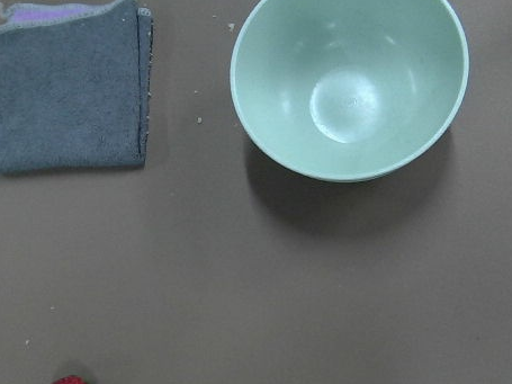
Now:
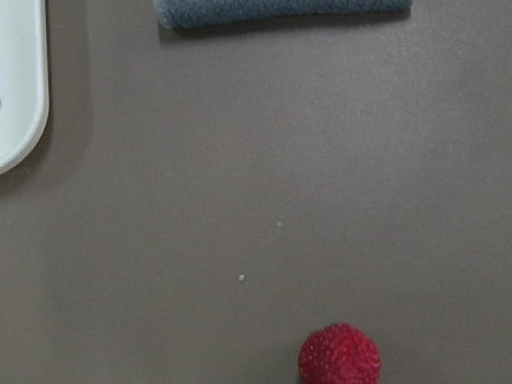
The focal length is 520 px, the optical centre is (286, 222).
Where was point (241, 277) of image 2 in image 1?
[26, 342]
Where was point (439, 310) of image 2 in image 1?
[140, 365]
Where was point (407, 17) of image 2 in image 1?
[142, 168]
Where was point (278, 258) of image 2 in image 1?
[49, 329]
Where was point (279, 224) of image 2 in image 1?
[52, 307]
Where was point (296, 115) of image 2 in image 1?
[67, 234]
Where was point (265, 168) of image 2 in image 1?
[46, 269]
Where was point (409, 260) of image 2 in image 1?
[125, 333]
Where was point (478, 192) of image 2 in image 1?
[171, 289]
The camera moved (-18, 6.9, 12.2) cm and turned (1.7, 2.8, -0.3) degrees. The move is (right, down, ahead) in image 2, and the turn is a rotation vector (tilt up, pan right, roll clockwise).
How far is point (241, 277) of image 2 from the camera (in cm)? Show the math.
Match in image 1: (26, 342)
Lens distortion: small
Without the rotation = (26, 342) rotated by (-1.7, -2.8, 0.3) degrees = (-9, 360)
Disparity in x = -9 − 241 = -250 px
Pixels from centre = -9 − 286 = -295 px
Depth = (focal length × move right − pixels from centre × move ahead) ÷ disparity = (520 × (-18) − (-295) × 12.2) ÷ (-250) = (-9360 − (-3599)) ÷ (-250) = -5761 ÷ (-250) = 23.0 cm
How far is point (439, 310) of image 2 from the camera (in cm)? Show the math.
Match in image 1: (140, 365)
Lens distortion: small
Without the rotation = (140, 365) rotated by (-1.7, -2.8, 0.3) degrees = (110, 383)
Disparity in x = 110 − 439 = -329 px
Pixels from centre = 110 − 286 = -176 px
Depth = (focal length × move right − pixels from centre × move ahead) ÷ disparity = (520 × (-18) − (-176) × 12.2) ÷ (-329) = (-9360 − (-2147.2)) ÷ (-329) = -7212.8 ÷ (-329) = 21.9 cm
